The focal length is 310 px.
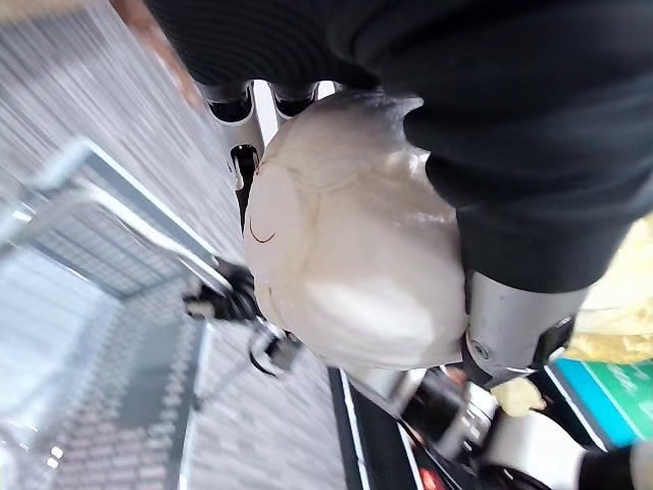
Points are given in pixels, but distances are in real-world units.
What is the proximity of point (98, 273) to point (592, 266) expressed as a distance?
588mm

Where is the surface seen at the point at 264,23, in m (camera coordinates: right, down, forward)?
(-0.016, -0.051, 0.069)

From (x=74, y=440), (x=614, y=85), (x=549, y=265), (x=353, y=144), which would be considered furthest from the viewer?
(x=74, y=440)

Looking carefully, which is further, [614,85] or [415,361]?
[415,361]

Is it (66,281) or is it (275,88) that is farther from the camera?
(66,281)

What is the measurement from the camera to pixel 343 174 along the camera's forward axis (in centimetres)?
10.1

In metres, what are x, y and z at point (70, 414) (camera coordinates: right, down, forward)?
(-0.336, 0.204, 0.387)

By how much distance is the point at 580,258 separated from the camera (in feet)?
0.223

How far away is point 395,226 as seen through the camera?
9.6 centimetres

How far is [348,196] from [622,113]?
68 mm

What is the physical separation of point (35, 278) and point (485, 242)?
1.747 ft

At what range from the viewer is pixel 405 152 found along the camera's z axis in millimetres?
93

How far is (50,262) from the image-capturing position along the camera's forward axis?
419 millimetres

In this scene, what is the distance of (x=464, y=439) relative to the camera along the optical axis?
26.8 centimetres

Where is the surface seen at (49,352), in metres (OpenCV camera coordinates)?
(-0.361, 0.124, 0.386)

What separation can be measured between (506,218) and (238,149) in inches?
4.30

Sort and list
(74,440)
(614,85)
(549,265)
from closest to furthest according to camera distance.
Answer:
(614,85)
(549,265)
(74,440)

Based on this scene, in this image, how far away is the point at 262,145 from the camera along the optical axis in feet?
0.450

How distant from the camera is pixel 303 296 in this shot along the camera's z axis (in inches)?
4.19

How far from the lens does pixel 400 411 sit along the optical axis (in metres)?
0.283

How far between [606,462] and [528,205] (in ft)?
0.979

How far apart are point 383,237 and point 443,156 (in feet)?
0.121

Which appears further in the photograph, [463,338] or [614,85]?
[463,338]
